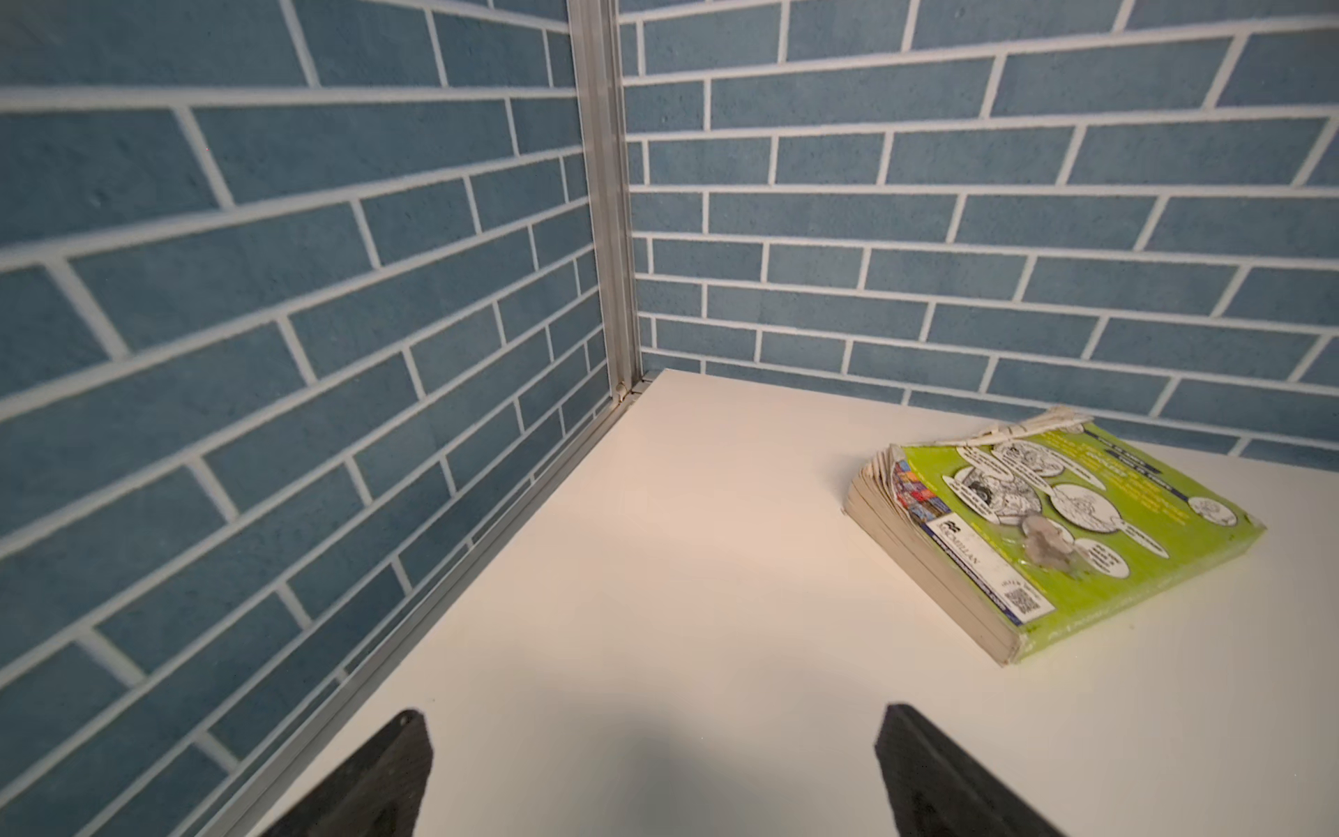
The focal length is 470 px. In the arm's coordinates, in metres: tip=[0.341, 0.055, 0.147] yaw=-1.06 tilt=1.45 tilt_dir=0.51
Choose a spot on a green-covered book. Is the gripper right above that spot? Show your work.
Green-covered book: pixel (1039, 524)
Where the gripper would land: below the image
Gap right in the image ≈ 0.217 m
Gap up in the image ≈ 0.146 m
Image right, in the arm's axes = (cos(yaw), sin(yaw)) = (cos(-1.06), sin(-1.06)) = (0.489, -0.872)
Image up, in the arm's axes = (-sin(yaw), cos(yaw)) = (0.872, 0.489)
Move = gap right × image right + gap up × image up = 0.217 × (0.489, -0.872) + 0.146 × (0.872, 0.489) = (0.233, -0.118) m
New position = tip + move = (0.341, 0.055) + (0.233, -0.118) = (0.574, -0.063) m
Length of the move = √(0.233² + (-0.118)²) = 0.261 m
Lined up (within 0.02 m)? 0.261 ≥ 0.02, so no
